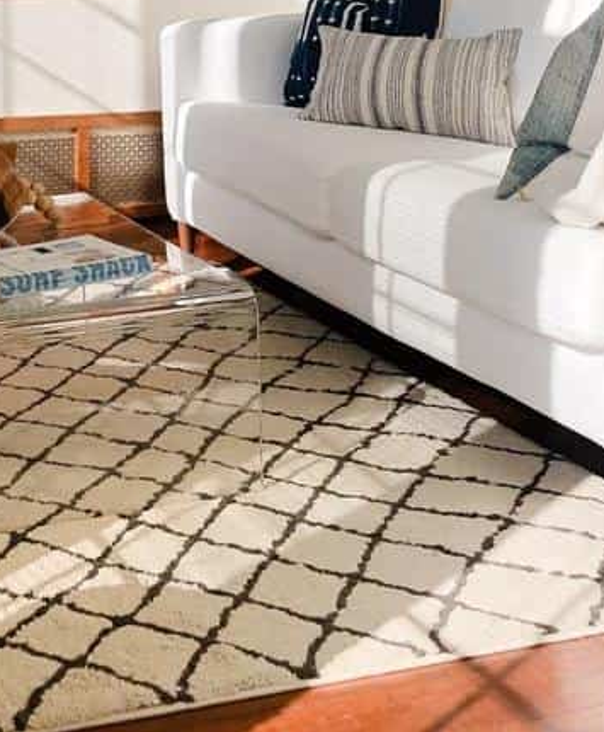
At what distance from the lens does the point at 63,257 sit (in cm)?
379

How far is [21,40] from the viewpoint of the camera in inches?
244

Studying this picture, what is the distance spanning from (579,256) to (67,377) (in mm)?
1541

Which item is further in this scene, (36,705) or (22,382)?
(22,382)

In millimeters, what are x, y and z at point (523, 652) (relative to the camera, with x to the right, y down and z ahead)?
(330, 426, 2898)

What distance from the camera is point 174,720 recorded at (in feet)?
8.81

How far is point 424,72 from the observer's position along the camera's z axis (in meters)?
4.84

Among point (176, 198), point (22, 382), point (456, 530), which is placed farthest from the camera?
point (176, 198)

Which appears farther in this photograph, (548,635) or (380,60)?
(380,60)

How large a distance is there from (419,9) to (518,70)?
1.71 feet

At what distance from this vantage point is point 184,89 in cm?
556

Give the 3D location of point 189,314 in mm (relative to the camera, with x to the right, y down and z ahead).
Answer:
(-209, -97, 3588)

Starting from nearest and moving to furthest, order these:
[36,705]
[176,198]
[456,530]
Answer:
[36,705] < [456,530] < [176,198]

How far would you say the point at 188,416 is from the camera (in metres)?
4.14

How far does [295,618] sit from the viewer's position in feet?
9.88

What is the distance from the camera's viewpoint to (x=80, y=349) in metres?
4.72

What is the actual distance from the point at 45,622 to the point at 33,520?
488mm

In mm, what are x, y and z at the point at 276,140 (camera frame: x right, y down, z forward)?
(-64, -566, 4807)

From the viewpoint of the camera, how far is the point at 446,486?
3618 mm

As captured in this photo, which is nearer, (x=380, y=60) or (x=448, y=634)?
(x=448, y=634)

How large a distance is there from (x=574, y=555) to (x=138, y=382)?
148 centimetres

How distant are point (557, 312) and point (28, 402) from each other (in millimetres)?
1375

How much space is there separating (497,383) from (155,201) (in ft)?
9.66
